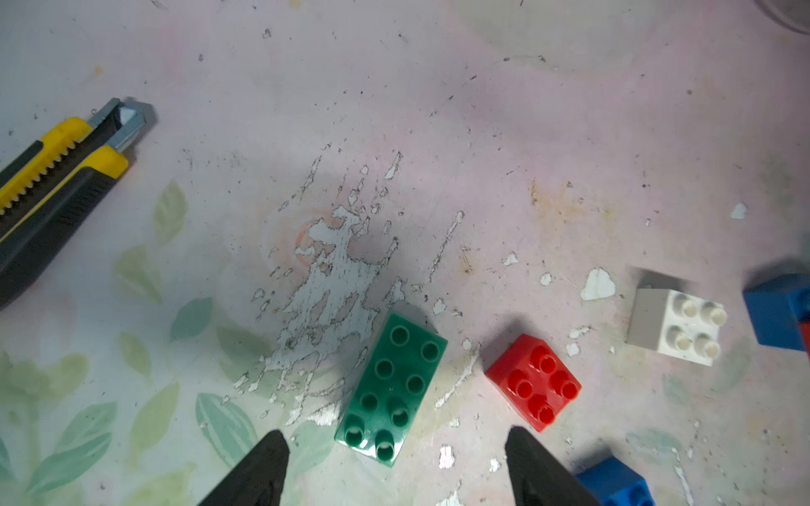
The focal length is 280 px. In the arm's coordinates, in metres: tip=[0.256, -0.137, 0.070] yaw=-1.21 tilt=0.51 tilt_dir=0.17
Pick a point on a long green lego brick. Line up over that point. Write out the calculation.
Long green lego brick: pixel (390, 388)
Where the gripper would land: (388, 388)
Gap right in the image: about 0.001 m
Gap up in the image: about 0.000 m
Image right, in the arm's axes = (cos(yaw), sin(yaw)) = (cos(-1.21), sin(-1.21)) = (0.353, -0.936)
Image up, in the arm's axes = (-sin(yaw), cos(yaw)) = (0.936, 0.353)
Move = gap right * image right + gap up * image up = 0.001 * (0.353, -0.936) + 0.000 * (0.936, 0.353) = (0.000, -0.001) m
Target = tip + move = (0.256, -0.137) + (0.000, -0.001) = (0.256, -0.138) m
Distance to move = sqrt(0.000^2 + (-0.001)^2) = 0.001 m
Lined up already (within 0.02 m)? 0.001 < 0.02, so yes
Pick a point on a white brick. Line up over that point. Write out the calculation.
White brick: pixel (674, 327)
Where the gripper would land: (388, 388)
Gap right in the image: about 0.148 m
Gap up in the image: about 0.024 m
Image right, in the arm's axes = (cos(yaw), sin(yaw)) = (cos(-1.21), sin(-1.21)) = (0.353, -0.936)
Image up, in the arm's axes = (-sin(yaw), cos(yaw)) = (0.936, 0.353)
Move = gap right * image right + gap up * image up = 0.148 * (0.353, -0.936) + 0.024 * (0.936, 0.353) = (0.075, -0.130) m
Target = tip + move = (0.256, -0.137) + (0.075, -0.130) = (0.331, -0.267) m
Distance to move = sqrt(0.075^2 + (-0.130)^2) = 0.150 m
Lined up already (within 0.02 m)? 0.150 >= 0.02, so no
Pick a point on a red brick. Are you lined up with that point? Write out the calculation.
Red brick: pixel (533, 381)
Where the gripper would land: (388, 388)
Gap right in the image: about 0.072 m
Gap up in the image: about 0.000 m
Image right, in the arm's axes = (cos(yaw), sin(yaw)) = (cos(-1.21), sin(-1.21)) = (0.353, -0.936)
Image up, in the arm's axes = (-sin(yaw), cos(yaw)) = (0.936, 0.353)
Move = gap right * image right + gap up * image up = 0.072 * (0.353, -0.936) + 0.000 * (0.936, 0.353) = (0.025, -0.067) m
Target = tip + move = (0.256, -0.137) + (0.025, -0.067) = (0.281, -0.204) m
Distance to move = sqrt(0.025^2 + (-0.067)^2) = 0.072 m
Lined up (within 0.02 m)? 0.072 >= 0.02, so no
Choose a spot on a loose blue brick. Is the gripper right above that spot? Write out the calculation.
Loose blue brick: pixel (613, 483)
Where the gripper would land: (388, 388)
Gap right in the image: about 0.118 m
Gap up in the image: about -0.053 m
Image right, in the arm's axes = (cos(yaw), sin(yaw)) = (cos(-1.21), sin(-1.21)) = (0.353, -0.936)
Image up, in the arm's axes = (-sin(yaw), cos(yaw)) = (0.936, 0.353)
Move = gap right * image right + gap up * image up = 0.118 * (0.353, -0.936) + (-0.053) * (0.936, 0.353) = (-0.008, -0.129) m
Target = tip + move = (0.256, -0.137) + (-0.008, -0.129) = (0.248, -0.266) m
Distance to move = sqrt((-0.008)^2 + (-0.129)^2) = 0.129 m
Lined up (within 0.02 m)? 0.129 >= 0.02, so no
